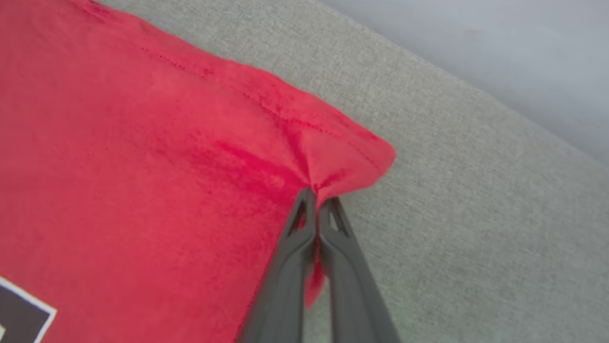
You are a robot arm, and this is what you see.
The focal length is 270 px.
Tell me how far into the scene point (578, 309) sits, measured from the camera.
6.0 inches or so.

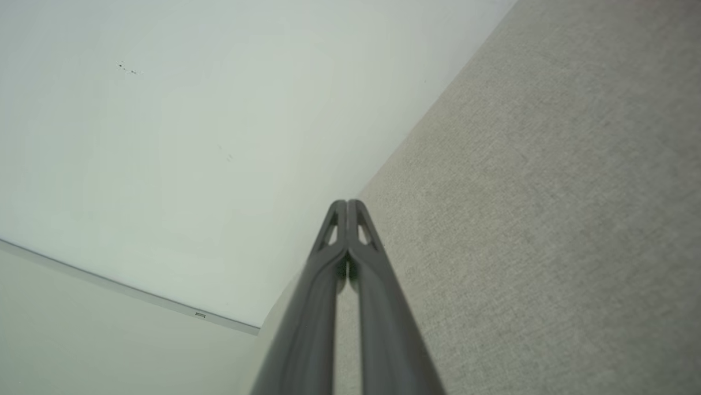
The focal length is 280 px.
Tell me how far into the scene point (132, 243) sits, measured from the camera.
33.7 inches or so.

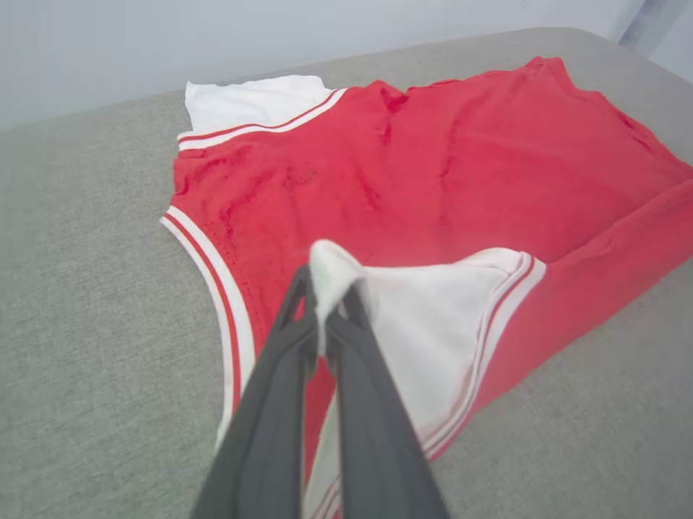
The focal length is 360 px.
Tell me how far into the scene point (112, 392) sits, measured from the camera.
6.8 inches or so.

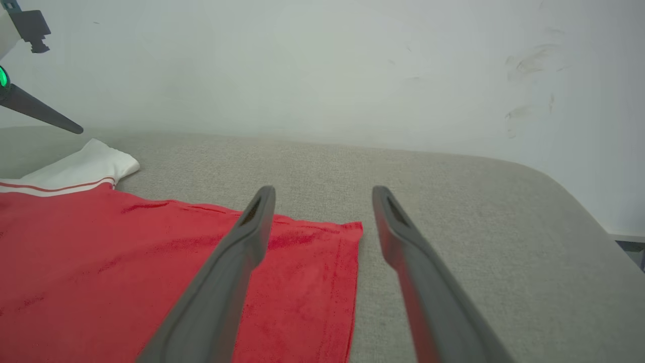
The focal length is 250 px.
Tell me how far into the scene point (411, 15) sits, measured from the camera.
15.9 inches or so.

